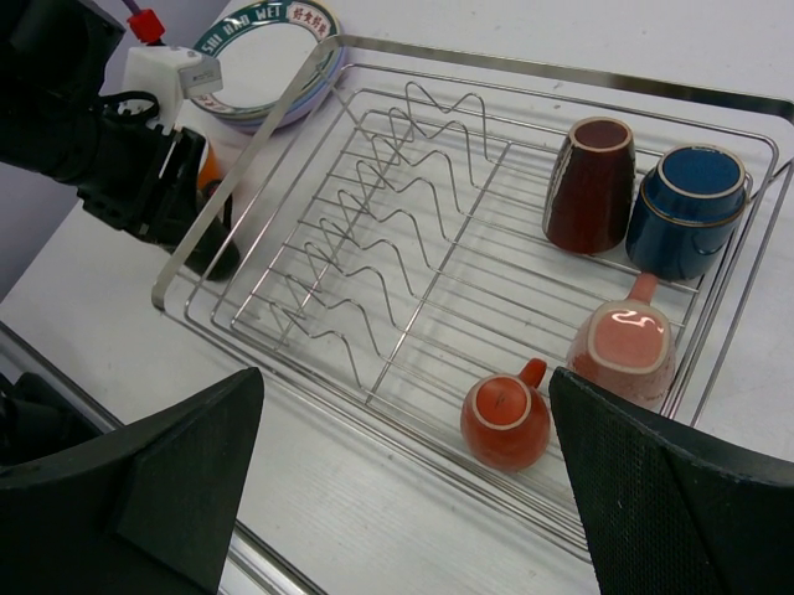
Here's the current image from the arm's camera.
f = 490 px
Operator: If the fingertips moved straight toward the pink mug at (622, 350) and could travel 30 cm, would they fall short of it? Answer yes or no.
Robot: no
Operator: If you had to move the maroon mug at (591, 185) by hand to line it up with the gripper, which sideways direction in the image would you move it?
Robot: left
Operator: Which direction in the image, down or up, should the pink mug at (622, 350) be moved toward the maroon mug at (591, 185)?
Robot: up
Operator: Is a 41 cm forward movement of the gripper going to overshoot the maroon mug at (591, 185) with the fingertips? Answer yes or no.
Robot: yes
